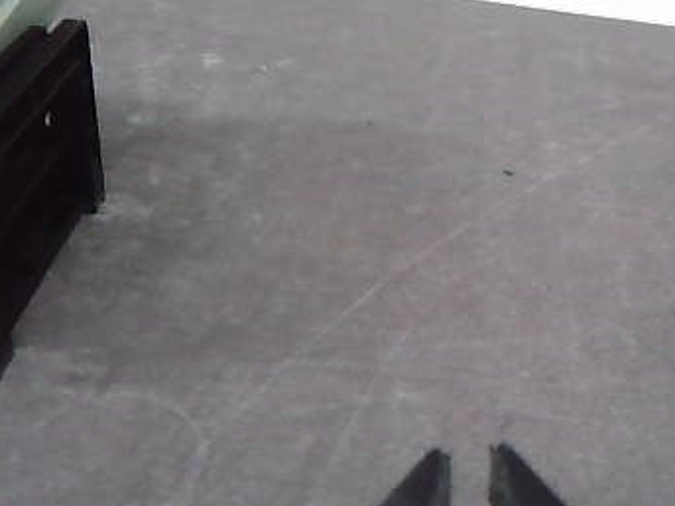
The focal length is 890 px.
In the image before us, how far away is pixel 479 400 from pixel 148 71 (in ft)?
0.984

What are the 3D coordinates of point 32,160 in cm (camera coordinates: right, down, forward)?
(-10.0, -3.1, 31.5)

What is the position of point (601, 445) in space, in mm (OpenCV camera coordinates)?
(86, 64, 283)

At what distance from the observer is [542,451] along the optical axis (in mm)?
280

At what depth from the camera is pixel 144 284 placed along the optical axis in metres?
0.348

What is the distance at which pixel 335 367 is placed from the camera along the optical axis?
31.2cm

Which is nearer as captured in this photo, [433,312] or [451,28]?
[433,312]

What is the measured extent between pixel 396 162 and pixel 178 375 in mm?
180

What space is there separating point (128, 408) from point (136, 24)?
0.342 m

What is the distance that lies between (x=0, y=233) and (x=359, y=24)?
36.3 centimetres

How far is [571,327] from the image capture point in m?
0.335

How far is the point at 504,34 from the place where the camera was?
618mm

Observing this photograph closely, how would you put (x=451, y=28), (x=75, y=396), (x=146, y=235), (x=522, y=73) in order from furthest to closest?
(x=451, y=28) > (x=522, y=73) > (x=146, y=235) > (x=75, y=396)

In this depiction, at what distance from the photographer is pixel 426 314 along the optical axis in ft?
1.112

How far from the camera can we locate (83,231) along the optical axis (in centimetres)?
37.7

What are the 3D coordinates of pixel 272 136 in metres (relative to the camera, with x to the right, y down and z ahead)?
(-0.032, -0.058, 0.456)

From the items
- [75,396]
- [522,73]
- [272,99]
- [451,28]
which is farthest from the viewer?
[451,28]

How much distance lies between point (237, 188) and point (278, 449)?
163 millimetres

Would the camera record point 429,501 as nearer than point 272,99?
Yes

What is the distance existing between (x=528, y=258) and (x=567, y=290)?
0.025 meters

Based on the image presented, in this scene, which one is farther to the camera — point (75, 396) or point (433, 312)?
point (433, 312)

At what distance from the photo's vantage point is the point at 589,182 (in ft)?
1.436

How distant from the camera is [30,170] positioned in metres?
0.315
